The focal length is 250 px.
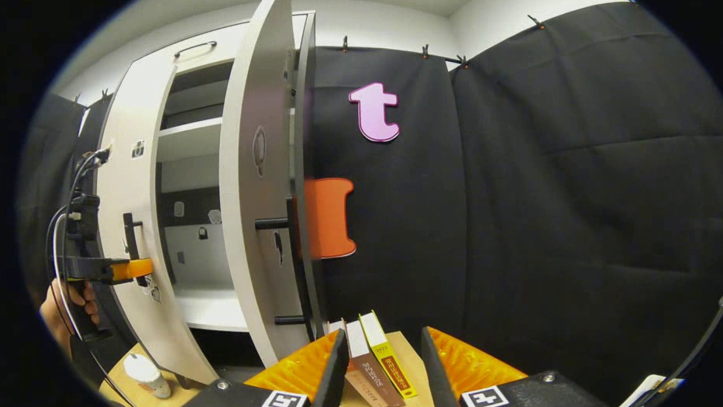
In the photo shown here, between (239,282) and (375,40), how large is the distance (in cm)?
88.9

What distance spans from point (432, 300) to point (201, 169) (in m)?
0.498

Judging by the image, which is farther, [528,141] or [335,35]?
[335,35]

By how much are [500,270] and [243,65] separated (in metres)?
0.492

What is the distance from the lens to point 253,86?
0.079 m

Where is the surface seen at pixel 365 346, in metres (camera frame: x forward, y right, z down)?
(0.218, 0.001, 0.169)

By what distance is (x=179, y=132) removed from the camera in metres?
0.174

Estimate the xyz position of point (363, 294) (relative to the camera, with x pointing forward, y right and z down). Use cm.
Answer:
(45.4, 0.2, 20.0)

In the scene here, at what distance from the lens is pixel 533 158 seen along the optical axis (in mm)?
331

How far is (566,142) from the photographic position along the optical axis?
26.1 centimetres

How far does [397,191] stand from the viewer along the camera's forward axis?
0.473 metres

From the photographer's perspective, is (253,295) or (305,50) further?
(305,50)

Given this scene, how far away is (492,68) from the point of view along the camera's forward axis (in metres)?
0.398

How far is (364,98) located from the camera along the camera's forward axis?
46.6 centimetres

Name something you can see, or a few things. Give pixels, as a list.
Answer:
- small white bottle [145,374]

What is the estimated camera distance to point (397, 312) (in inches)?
18.09

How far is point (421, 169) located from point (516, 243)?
24.6cm

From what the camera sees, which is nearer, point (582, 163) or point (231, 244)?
point (231, 244)
